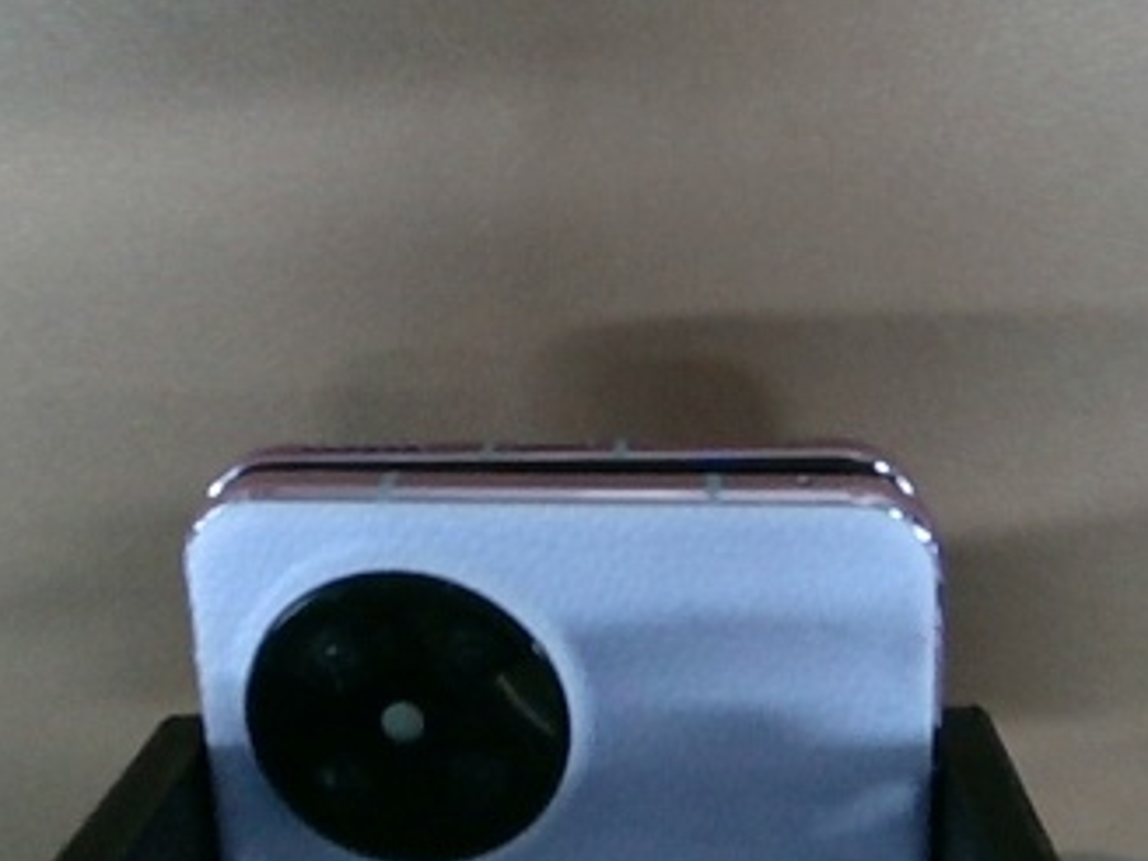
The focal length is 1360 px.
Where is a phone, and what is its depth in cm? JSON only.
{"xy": [575, 722], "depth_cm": 13.2}
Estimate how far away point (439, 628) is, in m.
0.129
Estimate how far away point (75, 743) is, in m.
0.199
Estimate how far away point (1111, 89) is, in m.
0.161
